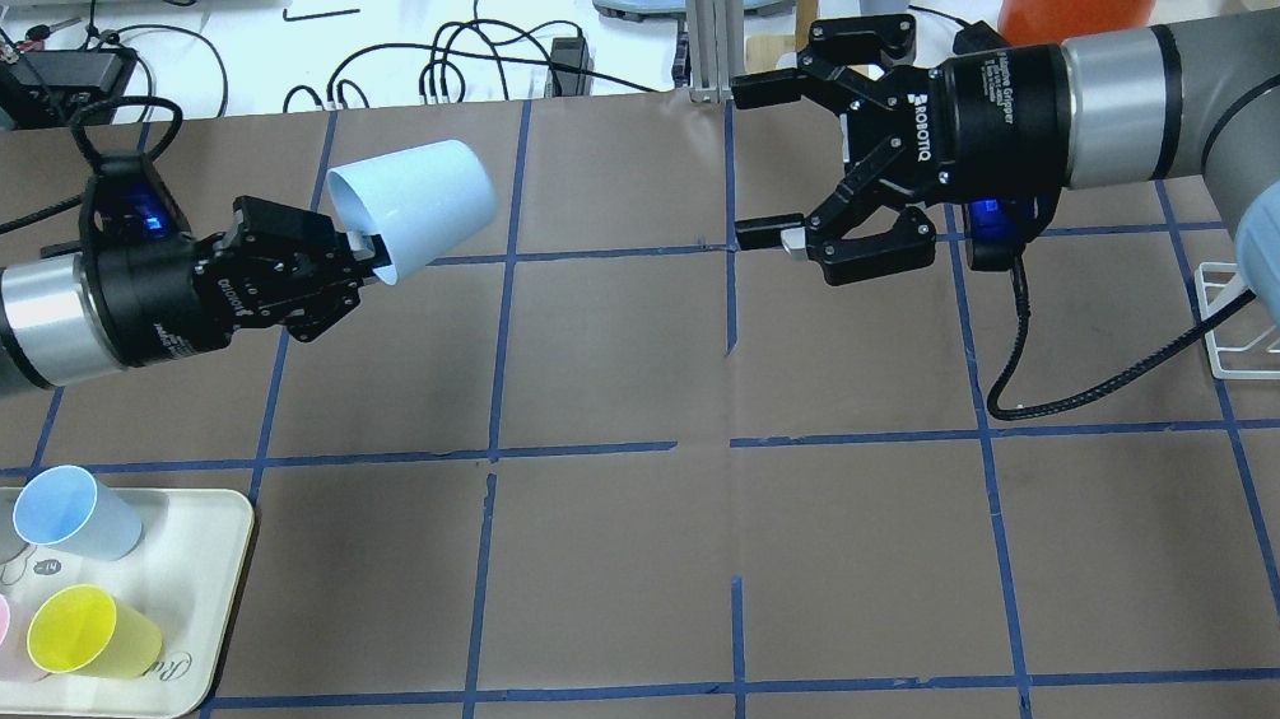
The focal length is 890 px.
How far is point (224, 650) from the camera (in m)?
0.82
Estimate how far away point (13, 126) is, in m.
1.13
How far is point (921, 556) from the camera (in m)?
0.83
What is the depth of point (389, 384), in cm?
93.6
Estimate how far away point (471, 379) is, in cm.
93.1
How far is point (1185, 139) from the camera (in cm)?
42.8
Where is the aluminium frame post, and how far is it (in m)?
(716, 28), 0.973 m
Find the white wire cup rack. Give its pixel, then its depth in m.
(1241, 348), 0.892 m
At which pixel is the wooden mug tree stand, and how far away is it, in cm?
(764, 50), 119.7 cm
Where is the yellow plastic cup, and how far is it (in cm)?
(84, 630), 80.6 cm
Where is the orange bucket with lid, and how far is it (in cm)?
(1020, 23), 112.0 cm
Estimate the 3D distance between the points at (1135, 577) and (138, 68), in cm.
143.9
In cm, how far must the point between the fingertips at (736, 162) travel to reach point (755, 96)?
4.4
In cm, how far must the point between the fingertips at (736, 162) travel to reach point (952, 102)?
12.0
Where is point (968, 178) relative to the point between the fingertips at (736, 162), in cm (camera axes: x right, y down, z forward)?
11.7, 2.3, -4.3
